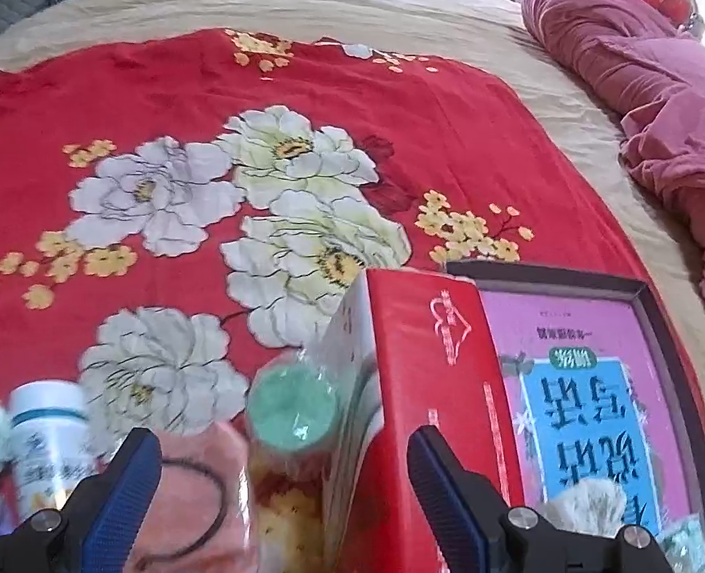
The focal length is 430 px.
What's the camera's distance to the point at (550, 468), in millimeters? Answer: Close to 241 millimeters.
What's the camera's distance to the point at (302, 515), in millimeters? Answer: Close to 202 millimeters.
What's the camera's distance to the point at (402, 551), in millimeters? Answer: Close to 130 millimeters.
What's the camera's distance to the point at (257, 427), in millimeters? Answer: Close to 179 millimeters.
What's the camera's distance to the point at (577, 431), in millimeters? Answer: Close to 260 millimeters.
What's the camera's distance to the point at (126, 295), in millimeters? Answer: Close to 261 millimeters.
